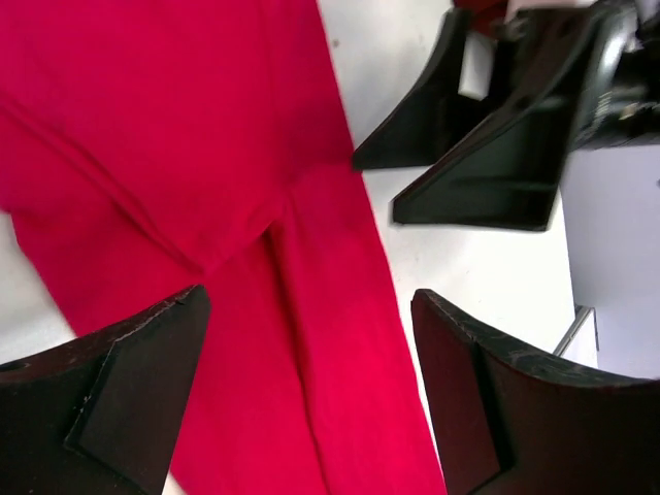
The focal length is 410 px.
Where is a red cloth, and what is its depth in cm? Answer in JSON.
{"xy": [175, 141], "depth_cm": 21.8}
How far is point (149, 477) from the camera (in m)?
0.103
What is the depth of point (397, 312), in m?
0.358
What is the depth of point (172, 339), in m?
0.118
